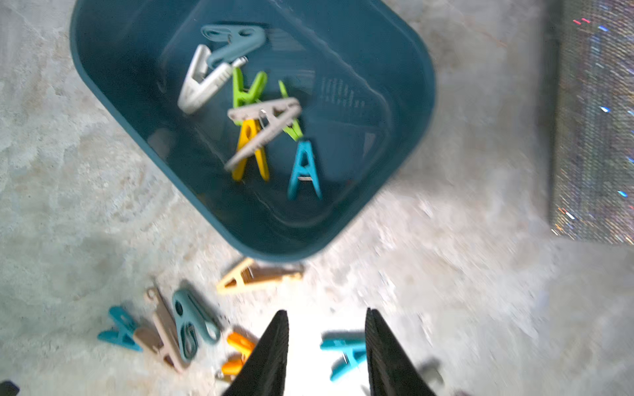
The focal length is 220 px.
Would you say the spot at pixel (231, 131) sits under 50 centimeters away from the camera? Yes
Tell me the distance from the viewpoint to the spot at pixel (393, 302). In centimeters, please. Around 19.0 centimeters
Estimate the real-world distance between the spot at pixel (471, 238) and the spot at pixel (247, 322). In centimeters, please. Around 20.7 centimeters
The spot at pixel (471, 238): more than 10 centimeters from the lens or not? Yes
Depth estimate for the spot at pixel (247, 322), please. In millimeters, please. Around 204 millimeters
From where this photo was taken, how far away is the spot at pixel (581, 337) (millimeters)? Around 173 millimeters
